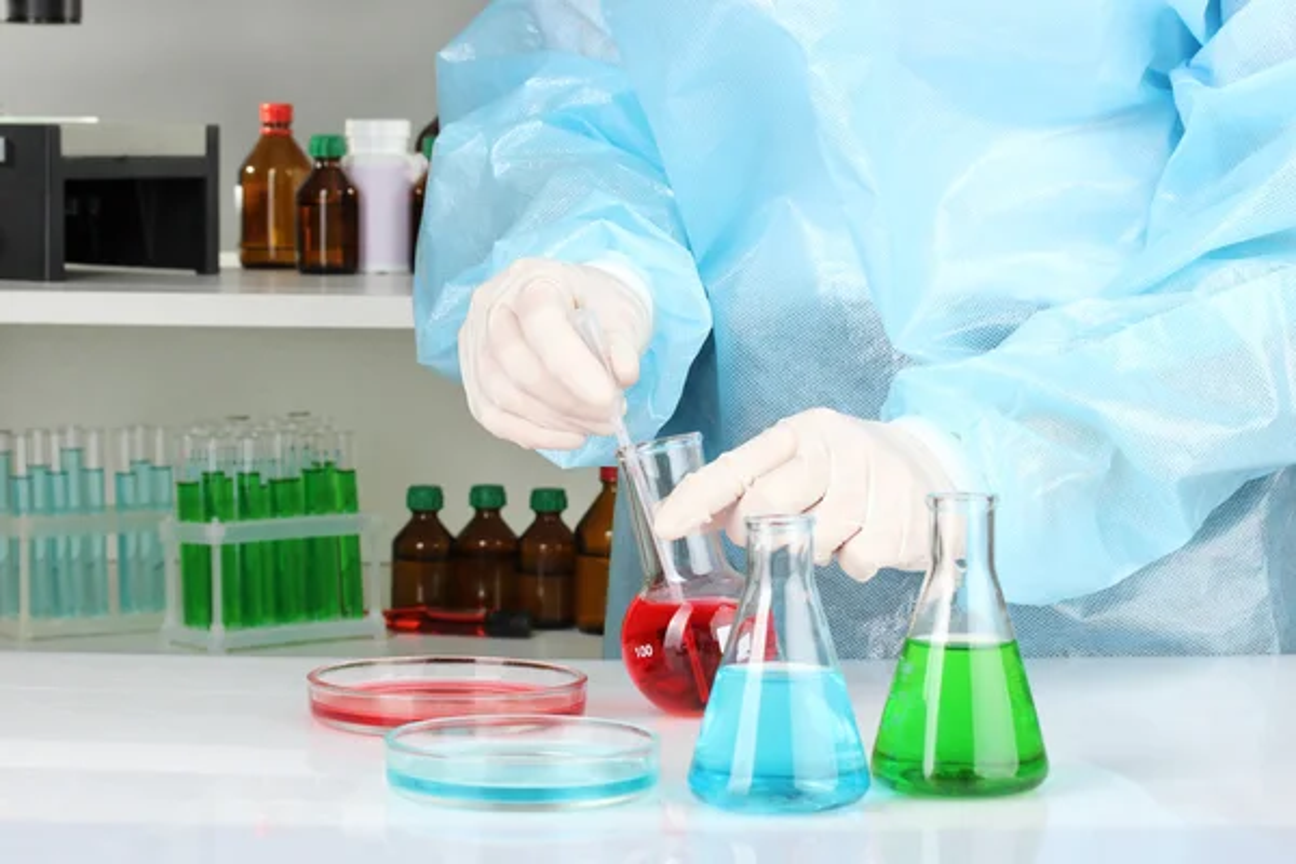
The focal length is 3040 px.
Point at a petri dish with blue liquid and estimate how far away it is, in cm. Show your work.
Pixel: (521, 761)
Edge pixels: (387, 761), (657, 763)
Apparent size = sqrt((657 - 387)^2 + (763 - 761)^2) = 270 px
True size ≈ 9.5 cm
Depth = focal length * true size / apparent size = 3040 * 9.5 / 270 = 107.0 cm
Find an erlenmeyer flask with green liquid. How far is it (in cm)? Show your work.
Pixel: (960, 675)
Edge pixels: (960, 795), (962, 493)
Apparent size = sqrt((962 - 960)^2 + (795 - 493)^2) = 302 px
True size ≈ 10.6 cm
Depth = focal length * true size / apparent size = 3040 * 10.6 / 302 = 106.7 cm
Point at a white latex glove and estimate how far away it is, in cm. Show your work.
Pixel: (826, 487)
Edge pixels: (677, 489), (953, 489)
Apparent size = 953 - 677 = 276 px
True size ≈ 11.1 cm
Depth = focal length * true size / apparent size = 3040 * 11.1 / 276 = 122.3 cm
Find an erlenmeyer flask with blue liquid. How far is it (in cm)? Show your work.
Pixel: (780, 692)
Edge pixels: (778, 811), (780, 517)
Apparent size = sqrt((780 - 778)^2 + (811 - 517)^2) = 294 px
True size ≈ 10.1 cm
Depth = focal length * true size / apparent size = 3040 * 10.1 / 294 = 104.4 cm
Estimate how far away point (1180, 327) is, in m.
1.303
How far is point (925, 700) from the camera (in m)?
1.057
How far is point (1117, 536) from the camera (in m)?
1.323
